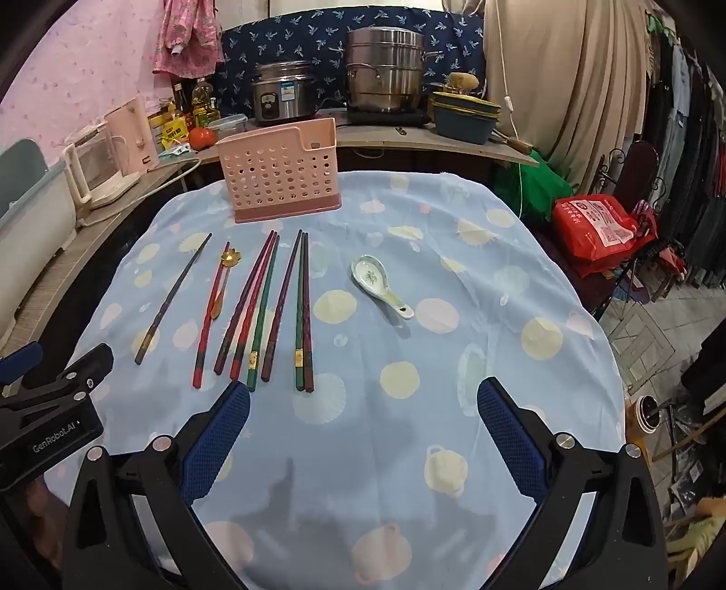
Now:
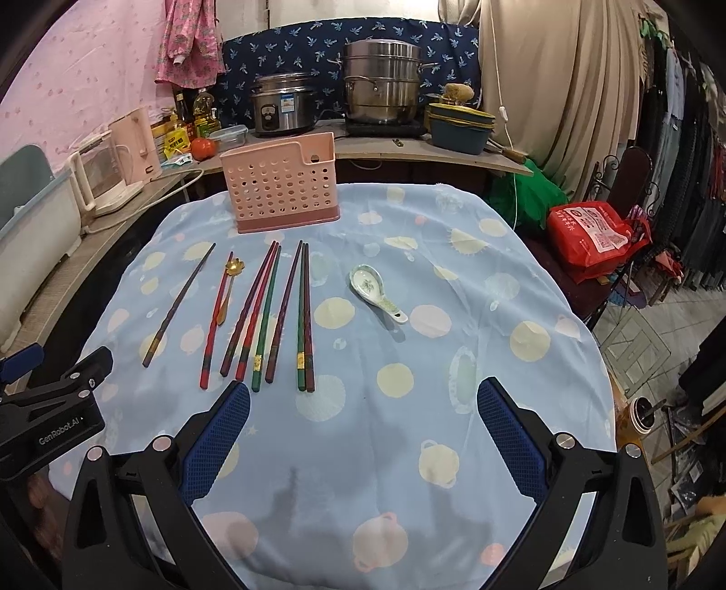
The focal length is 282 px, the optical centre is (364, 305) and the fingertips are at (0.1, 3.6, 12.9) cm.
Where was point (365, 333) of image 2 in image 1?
[368, 328]
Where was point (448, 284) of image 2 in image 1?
[456, 277]
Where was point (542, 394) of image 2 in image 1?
[553, 394]
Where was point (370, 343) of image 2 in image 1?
[372, 339]
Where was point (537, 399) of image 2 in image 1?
[548, 399]
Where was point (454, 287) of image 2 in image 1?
[462, 279]
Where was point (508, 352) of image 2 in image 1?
[519, 350]
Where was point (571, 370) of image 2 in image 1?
[583, 369]
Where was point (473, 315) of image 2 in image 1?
[482, 310]
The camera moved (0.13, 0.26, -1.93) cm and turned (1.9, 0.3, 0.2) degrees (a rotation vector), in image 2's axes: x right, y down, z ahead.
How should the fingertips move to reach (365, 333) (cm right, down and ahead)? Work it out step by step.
Match in image 1: (368, 328)
Lens distortion: small
Corrected for the turn = (368, 328) rotated by (-1.9, -0.3, -0.2) degrees = (367, 337)
Disparity in y = 337 - 333 = 4 px, too small to triangulate
Depth ≈ 29.6 cm
Right of the camera = (x - centre x) · depth / focal length = (365 - 364) · 29.6 / 282 = 0.1 cm
Down from the camera = (y - centre y) · depth / focal length = (333 - 305) · 29.6 / 282 = 2.9 cm
From the fingertips = (right, down, depth) - fingertips = (0.1, 2.9, 29.6) - (0.1, 3.6, 12.9) = (0.0, -0.7, 16.7) cm
Between the fingers? no
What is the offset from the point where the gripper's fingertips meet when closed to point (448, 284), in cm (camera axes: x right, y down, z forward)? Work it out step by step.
Match in image 1: (456, 277)
Lens distortion: small
Corrected for the turn = (456, 277) rotated by (-1.9, -0.3, -0.2) degrees = (454, 286)
Disparity in x = 454 - 448 = 6 px, too small to triangulate
Depth ≈ 32.9 cm
Right of the camera ≈ 10.1 cm
Down from the camera ≈ -2.5 cm
From the fingertips = (right, down, depth) - fingertips = (10.1, -2.5, 32.9) - (0.1, 3.6, 12.9) = (10.0, -6.1, 20.0) cm
Between the fingers? no
